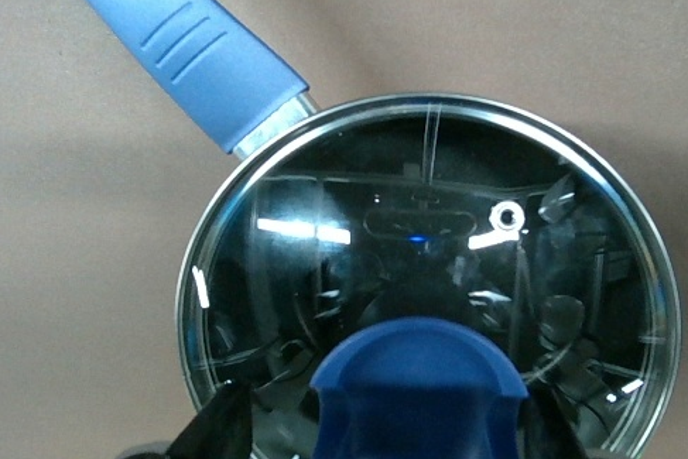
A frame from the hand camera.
**Question:** What vertical correction in the tool frame aligns the tool tip with the lid knob?
**Answer:** 1.3 cm up

**Question:** Give the lateral move that would center the gripper on the lid knob.
**Answer:** 0.9 cm to the right

